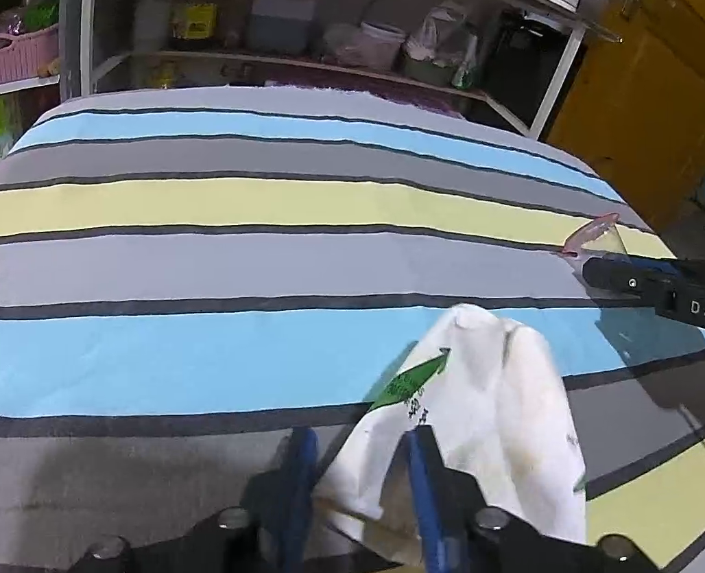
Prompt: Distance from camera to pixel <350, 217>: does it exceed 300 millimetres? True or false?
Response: false

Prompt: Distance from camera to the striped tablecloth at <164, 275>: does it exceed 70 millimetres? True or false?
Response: true

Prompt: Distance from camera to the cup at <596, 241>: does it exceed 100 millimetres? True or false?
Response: true

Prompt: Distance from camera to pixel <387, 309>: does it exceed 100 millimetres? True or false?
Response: true

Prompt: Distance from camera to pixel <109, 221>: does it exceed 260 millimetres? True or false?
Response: false

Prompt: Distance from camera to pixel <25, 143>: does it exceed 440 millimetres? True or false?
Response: false

